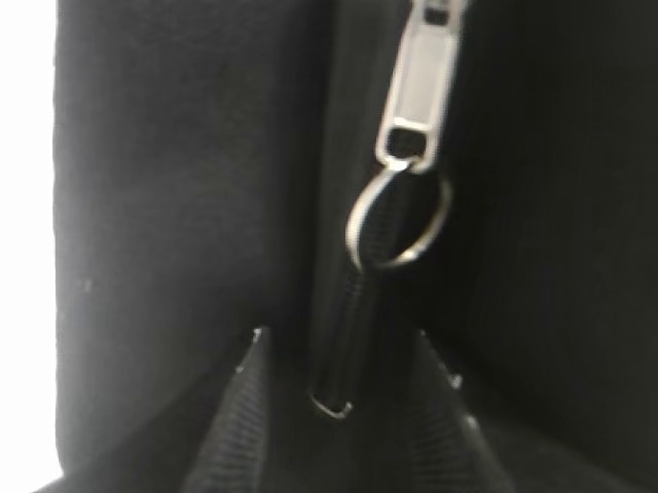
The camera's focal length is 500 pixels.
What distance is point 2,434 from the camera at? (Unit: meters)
about 0.120 meters
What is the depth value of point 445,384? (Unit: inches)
about 3.5 inches
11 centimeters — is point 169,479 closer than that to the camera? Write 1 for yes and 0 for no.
1
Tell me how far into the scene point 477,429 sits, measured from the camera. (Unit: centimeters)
about 7.6 centimeters
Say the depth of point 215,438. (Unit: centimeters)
about 7.5 centimeters
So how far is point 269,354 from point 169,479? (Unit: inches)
about 1.5 inches
